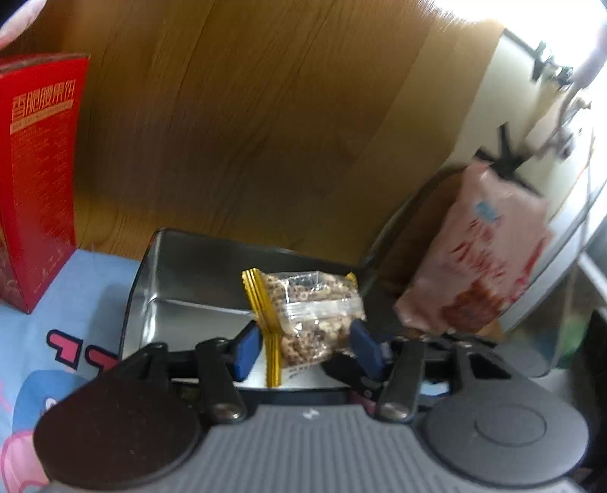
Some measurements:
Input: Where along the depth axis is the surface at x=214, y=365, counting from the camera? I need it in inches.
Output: Around 3.2 in.
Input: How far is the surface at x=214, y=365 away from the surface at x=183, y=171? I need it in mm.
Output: Around 213 mm.
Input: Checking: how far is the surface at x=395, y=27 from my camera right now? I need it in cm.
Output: Around 16.8 cm.
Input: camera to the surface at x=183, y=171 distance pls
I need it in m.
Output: Around 0.235 m.
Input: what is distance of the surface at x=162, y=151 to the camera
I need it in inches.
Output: Around 8.5 in.
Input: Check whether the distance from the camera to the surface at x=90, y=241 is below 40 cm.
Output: Yes.
